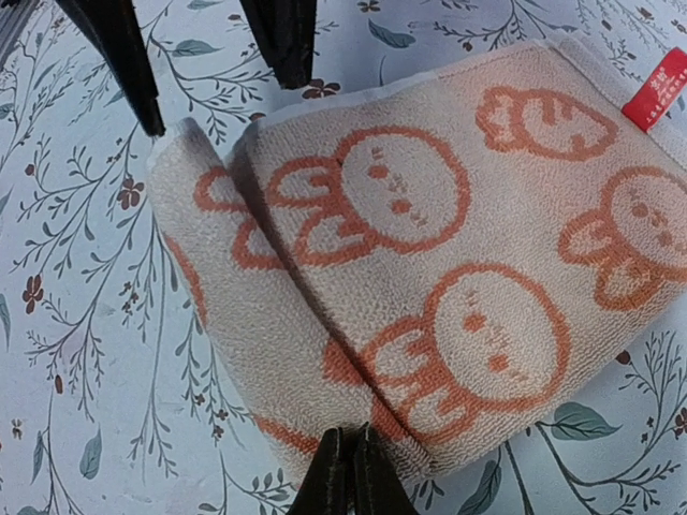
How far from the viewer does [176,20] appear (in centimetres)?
17.5

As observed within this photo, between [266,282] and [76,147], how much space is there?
0.148m

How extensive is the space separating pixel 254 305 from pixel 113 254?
0.273ft

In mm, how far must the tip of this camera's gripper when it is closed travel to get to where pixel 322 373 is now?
22

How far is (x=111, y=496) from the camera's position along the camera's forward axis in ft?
0.348

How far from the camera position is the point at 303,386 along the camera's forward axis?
0.093 meters

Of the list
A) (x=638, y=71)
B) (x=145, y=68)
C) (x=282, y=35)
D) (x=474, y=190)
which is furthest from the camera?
(x=638, y=71)

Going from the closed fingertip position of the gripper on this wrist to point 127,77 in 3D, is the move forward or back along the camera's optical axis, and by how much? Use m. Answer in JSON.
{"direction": "back", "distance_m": 0.025}

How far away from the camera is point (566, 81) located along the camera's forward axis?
0.126 metres

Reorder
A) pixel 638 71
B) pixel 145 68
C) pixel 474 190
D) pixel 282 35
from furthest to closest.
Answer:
1. pixel 638 71
2. pixel 474 190
3. pixel 282 35
4. pixel 145 68

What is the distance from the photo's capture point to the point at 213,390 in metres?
0.117

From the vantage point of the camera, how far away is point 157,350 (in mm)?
122

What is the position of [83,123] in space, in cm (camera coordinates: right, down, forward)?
(-14.6, -7.3, 15.8)

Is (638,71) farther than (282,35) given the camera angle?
Yes

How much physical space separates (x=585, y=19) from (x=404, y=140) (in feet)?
0.555

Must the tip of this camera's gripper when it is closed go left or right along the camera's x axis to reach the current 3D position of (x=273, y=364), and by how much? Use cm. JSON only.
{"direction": "left", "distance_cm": 2.1}

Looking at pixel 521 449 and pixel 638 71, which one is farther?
pixel 638 71

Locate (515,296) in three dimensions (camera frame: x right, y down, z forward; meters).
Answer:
(0.053, 0.013, 0.104)

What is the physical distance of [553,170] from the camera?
0.116 meters

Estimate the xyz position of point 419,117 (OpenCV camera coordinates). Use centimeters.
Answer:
(2.7, -5.0, 12.6)

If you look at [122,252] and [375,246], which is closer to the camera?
[375,246]

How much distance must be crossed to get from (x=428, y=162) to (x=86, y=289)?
0.488 ft

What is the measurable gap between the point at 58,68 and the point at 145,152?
142 millimetres

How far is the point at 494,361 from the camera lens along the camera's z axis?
0.098 meters

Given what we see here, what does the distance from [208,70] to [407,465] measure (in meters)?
0.187

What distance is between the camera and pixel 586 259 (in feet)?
0.337

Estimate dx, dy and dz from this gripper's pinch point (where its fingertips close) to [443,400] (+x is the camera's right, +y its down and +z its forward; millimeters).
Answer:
(26, -12, 1)
